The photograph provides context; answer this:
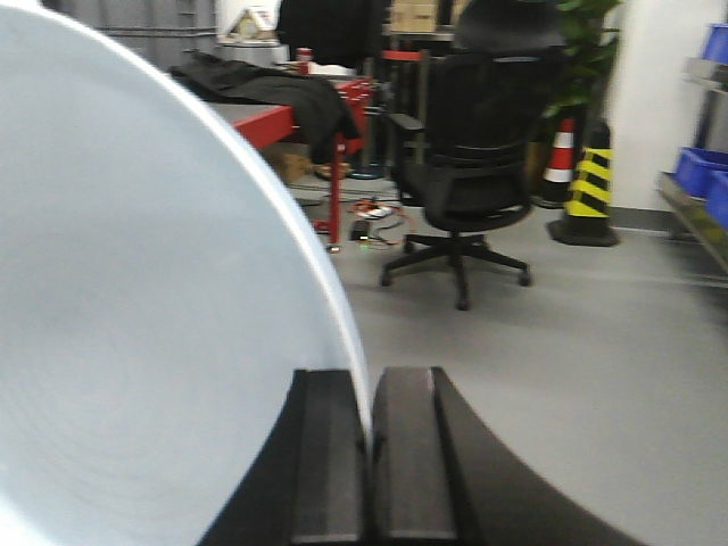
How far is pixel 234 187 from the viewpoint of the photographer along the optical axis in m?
0.119

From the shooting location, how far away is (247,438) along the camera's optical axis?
0.139m

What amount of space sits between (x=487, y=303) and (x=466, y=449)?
227.5 centimetres

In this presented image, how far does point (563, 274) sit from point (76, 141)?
2.627m

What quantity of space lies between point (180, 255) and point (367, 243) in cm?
275.2

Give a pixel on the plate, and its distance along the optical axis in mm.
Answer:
[149, 320], 145 mm

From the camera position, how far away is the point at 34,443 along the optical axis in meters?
0.155

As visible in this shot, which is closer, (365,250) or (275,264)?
(275,264)

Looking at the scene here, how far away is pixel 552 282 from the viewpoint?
2496 millimetres

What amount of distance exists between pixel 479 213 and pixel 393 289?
48.7 centimetres

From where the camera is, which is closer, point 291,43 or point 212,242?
point 212,242

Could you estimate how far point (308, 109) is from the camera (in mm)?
2104

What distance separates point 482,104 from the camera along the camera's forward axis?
2.023m

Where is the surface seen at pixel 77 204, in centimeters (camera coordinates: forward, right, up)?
(14.1, -7.1, 1.2)

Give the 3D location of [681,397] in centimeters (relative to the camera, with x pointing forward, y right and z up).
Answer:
(174.6, 96.6, -44.0)

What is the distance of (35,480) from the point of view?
155mm

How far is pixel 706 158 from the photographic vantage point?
8.775ft

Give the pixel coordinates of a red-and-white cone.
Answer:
(560, 154)

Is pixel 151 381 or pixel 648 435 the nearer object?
pixel 151 381
